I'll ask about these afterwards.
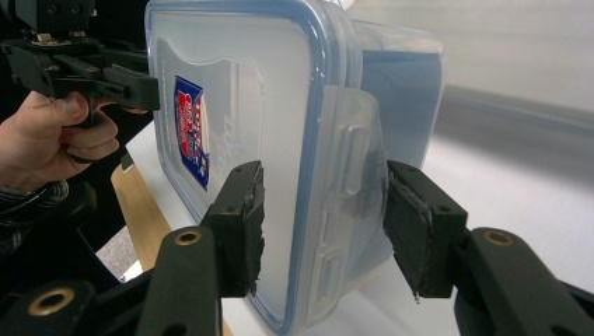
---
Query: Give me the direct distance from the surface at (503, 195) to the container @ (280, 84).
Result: ~16.8 cm
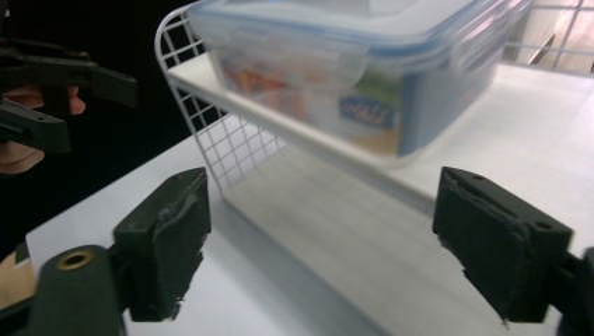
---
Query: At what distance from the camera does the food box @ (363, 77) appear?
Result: ~13.3 cm
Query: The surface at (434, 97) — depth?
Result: ~13.8 cm
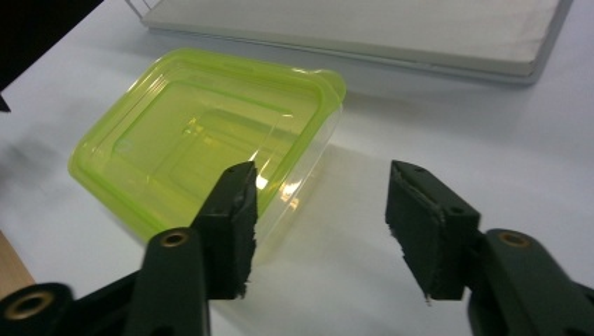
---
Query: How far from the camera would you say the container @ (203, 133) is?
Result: ~20.7 cm
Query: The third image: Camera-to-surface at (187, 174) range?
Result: ~19.6 cm
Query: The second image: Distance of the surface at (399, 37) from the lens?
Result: ~11.9 cm
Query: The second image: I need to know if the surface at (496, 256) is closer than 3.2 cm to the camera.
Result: no
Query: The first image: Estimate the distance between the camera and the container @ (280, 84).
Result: ~9.4 cm
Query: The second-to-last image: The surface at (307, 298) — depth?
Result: ~32.3 cm
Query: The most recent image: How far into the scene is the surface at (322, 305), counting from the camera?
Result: ~14.4 cm
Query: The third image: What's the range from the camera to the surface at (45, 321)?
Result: ~5.0 cm
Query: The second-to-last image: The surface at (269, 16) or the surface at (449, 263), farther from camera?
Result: the surface at (449, 263)
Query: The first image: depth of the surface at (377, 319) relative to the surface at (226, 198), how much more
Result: ~10.1 cm
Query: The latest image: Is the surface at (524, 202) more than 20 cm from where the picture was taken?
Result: no
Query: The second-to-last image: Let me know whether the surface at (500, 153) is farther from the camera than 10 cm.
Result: yes
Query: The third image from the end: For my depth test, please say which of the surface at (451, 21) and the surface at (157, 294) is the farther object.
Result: the surface at (451, 21)
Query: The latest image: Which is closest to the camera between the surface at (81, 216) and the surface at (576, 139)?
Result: the surface at (576, 139)
